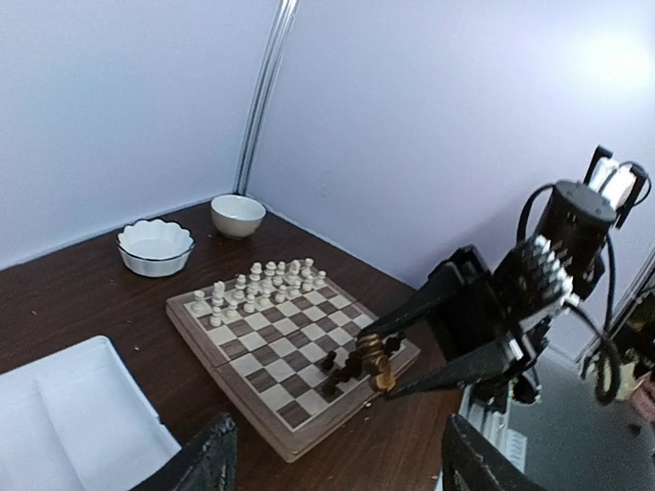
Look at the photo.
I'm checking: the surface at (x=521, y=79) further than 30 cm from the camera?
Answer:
Yes
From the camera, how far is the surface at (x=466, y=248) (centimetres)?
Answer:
23.8
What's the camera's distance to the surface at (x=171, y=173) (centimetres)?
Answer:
70.5
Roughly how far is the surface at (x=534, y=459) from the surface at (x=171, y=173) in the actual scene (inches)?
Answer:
35.2
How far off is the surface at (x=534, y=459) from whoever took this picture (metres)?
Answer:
0.404
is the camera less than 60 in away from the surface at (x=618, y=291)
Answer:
Yes
